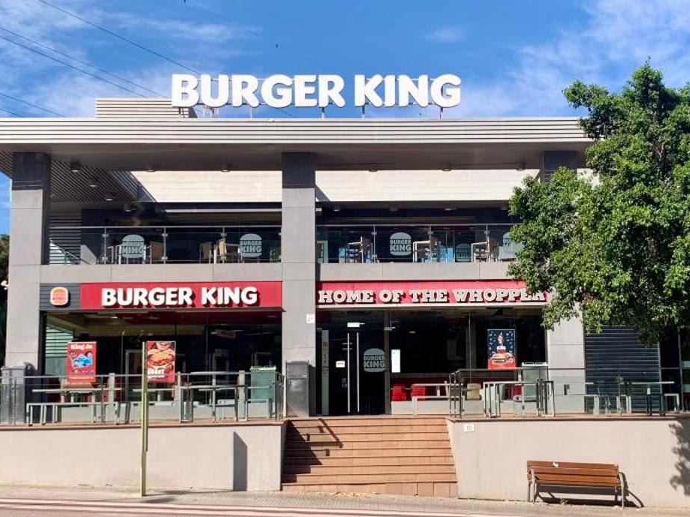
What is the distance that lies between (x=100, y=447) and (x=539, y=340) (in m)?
14.2

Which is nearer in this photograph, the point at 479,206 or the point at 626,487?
the point at 626,487

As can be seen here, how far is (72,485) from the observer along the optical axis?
2417 centimetres

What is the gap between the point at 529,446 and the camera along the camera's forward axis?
974 inches

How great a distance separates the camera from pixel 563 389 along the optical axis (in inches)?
990

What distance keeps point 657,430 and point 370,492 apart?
7041 mm

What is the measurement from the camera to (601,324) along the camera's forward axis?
2070 cm

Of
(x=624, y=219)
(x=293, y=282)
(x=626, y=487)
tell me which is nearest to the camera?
(x=624, y=219)

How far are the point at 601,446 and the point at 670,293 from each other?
641 centimetres

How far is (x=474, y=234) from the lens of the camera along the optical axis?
31.1 m

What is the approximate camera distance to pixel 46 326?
1250 inches

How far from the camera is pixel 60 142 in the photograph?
30094mm

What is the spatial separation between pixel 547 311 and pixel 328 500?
6.52 meters

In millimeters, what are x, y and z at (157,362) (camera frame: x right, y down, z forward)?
(-4664, 2597, 25984)

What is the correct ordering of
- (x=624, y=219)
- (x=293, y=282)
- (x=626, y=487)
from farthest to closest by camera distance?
(x=293, y=282)
(x=626, y=487)
(x=624, y=219)

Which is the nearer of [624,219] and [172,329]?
[624,219]

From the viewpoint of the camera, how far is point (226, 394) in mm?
25443

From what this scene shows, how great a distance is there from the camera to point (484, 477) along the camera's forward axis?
24.8m

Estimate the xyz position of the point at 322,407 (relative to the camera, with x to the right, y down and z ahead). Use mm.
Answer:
(-645, 4434, 30518)

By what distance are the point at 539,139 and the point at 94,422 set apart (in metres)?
15.1

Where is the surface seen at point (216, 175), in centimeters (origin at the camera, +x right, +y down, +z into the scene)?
(-435, -284, 3563)

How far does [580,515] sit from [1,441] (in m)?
13.4
